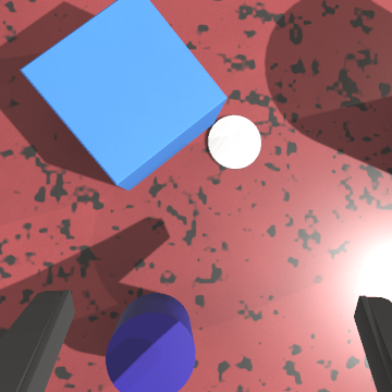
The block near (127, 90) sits 14.8 cm from the camera.
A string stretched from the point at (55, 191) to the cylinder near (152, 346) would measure 7.8 cm.
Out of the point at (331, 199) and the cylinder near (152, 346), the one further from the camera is the point at (331, 199).
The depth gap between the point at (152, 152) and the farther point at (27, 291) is 4.3 cm.
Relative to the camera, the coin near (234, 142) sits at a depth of 19.5 cm.
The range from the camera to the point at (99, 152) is 14.7 cm.
